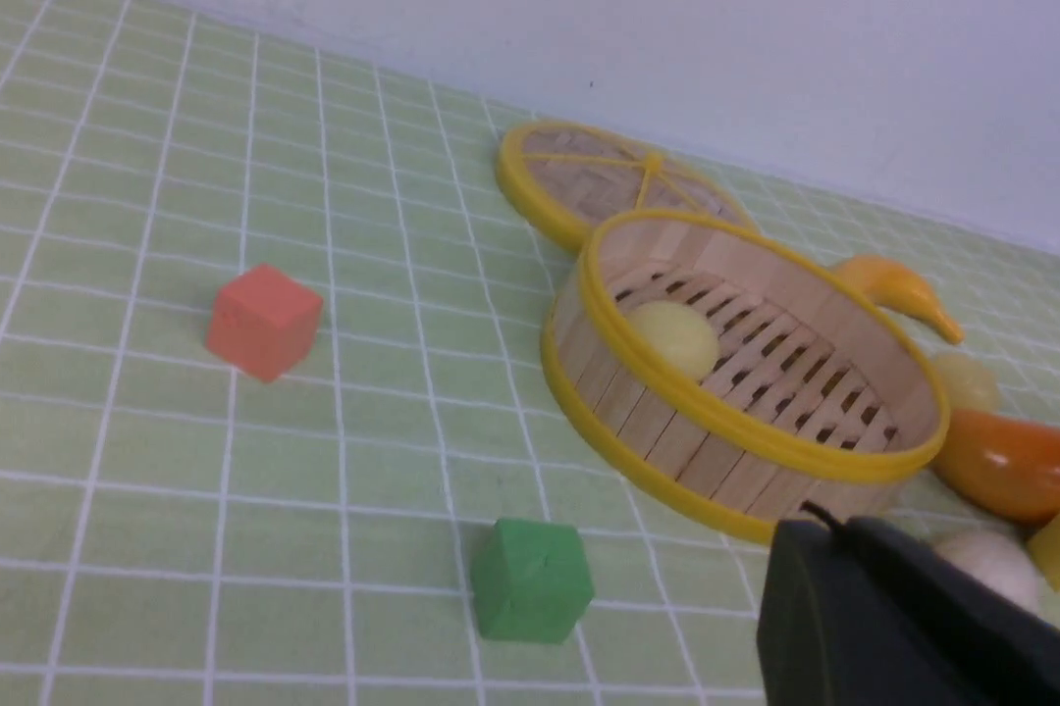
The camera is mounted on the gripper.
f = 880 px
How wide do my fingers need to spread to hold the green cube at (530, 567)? 5.0 cm
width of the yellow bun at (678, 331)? 4.8 cm
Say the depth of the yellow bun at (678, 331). 45.7 cm
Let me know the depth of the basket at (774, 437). 41.1 cm
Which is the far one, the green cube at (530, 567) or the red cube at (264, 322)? the red cube
